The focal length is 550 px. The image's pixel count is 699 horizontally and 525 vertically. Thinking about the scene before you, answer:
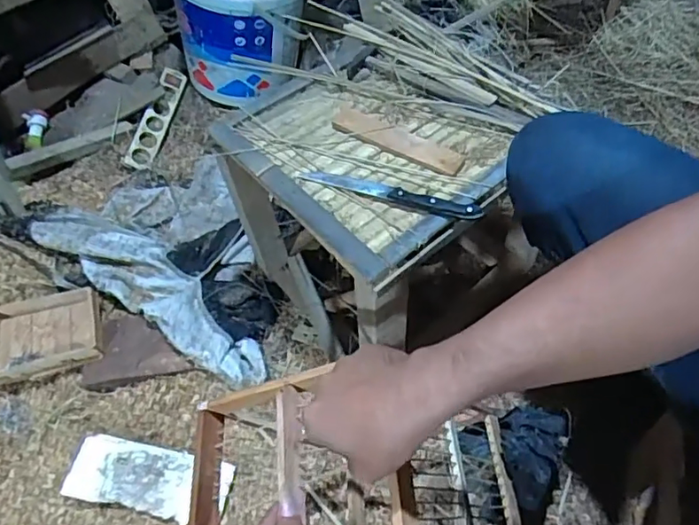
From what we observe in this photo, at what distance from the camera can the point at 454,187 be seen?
66.5 centimetres

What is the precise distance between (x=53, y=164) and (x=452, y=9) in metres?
0.997

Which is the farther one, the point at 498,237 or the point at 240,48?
the point at 240,48

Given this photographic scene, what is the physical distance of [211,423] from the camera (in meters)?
0.608

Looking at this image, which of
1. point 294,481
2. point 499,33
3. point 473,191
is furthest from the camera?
point 499,33

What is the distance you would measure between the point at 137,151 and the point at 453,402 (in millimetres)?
1083

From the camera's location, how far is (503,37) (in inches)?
50.48

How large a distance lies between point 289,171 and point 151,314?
399mm

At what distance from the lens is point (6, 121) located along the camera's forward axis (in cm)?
123.7

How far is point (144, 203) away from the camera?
112.3 centimetres

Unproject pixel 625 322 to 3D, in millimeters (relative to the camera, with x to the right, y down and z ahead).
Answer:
(182, 38, 354)

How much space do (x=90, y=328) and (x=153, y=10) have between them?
829mm

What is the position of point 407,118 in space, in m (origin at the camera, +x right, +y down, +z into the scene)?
(0.083, -0.202, 0.743)

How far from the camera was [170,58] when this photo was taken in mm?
1418

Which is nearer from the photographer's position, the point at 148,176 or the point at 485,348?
the point at 485,348

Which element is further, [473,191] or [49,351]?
[49,351]

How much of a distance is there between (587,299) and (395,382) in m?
0.147

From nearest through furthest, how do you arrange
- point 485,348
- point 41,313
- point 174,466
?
point 485,348
point 174,466
point 41,313

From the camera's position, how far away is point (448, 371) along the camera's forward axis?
0.385m

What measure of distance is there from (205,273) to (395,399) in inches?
25.29

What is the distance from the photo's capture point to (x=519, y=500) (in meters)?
0.704

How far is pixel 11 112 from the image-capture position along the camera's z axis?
4.143ft

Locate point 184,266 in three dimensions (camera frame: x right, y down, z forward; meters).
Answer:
(-0.278, 0.001, 0.977)
